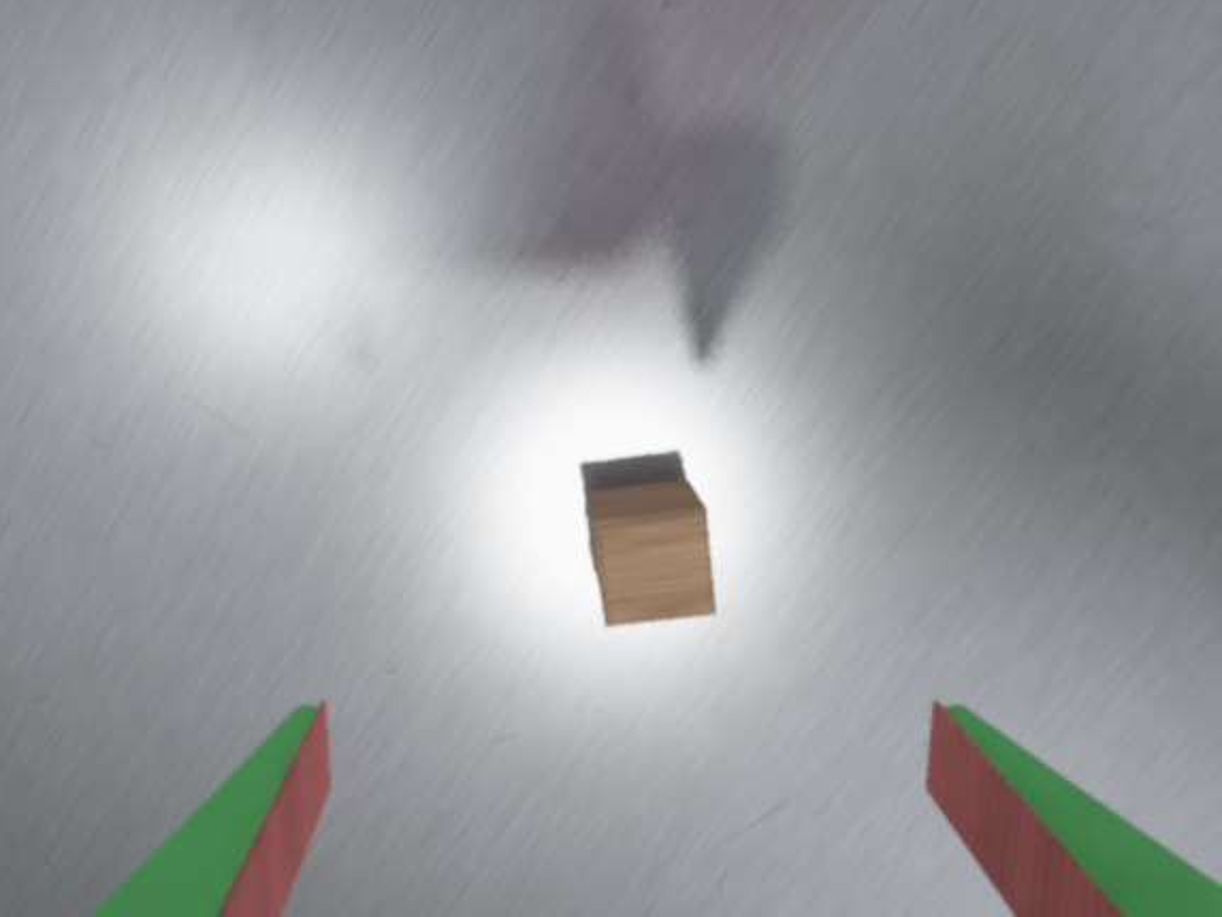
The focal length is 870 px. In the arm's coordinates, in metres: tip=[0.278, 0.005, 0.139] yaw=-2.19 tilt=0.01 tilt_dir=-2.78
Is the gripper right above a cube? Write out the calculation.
Cube: at (651, 553)
Spot straight below the gripper: (581, 489)
Gap right in the picture ≈ 0.014 m
Gap up in the picture ≈ -0.007 m
Picture right, in the arm's axes = (cos(yaw), sin(yaw)) = (cos(-2.19), sin(-2.19)) = (-0.580, -0.814)
Picture up, in the arm's axes = (-sin(yaw), cos(yaw)) = (0.814, -0.580)
Move = gap right · picture right + gap up · picture up = 0.014 · (-0.580, -0.814) + (-0.007) · (0.814, -0.580) = (-0.014, -0.007) m
Target = tip + move = (0.278, 0.005) + (-0.014, -0.007) = (0.264, -0.002) m
Length of the move = √((-0.014)² + (-0.007)²) = 0.016 m
Lined up (within 0.02 m)? 0.016 < 0.02, so yes
